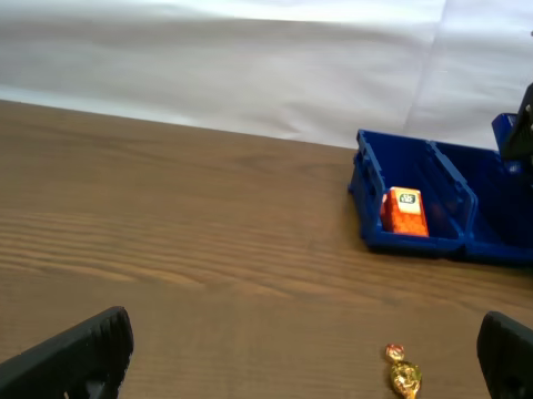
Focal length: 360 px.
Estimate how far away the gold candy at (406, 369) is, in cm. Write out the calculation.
Real span ≈ 2.1 cm
Edges: (390, 373), (417, 368)
Span in the image = √((417 − 390)² + (373 − 368)²) = 27 px
Depth = focal length × real span ÷ span in the image = 360 × 2.1 ÷ 27 = 28.0 cm
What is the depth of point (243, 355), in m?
0.269
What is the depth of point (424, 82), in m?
0.553
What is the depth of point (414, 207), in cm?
39.5
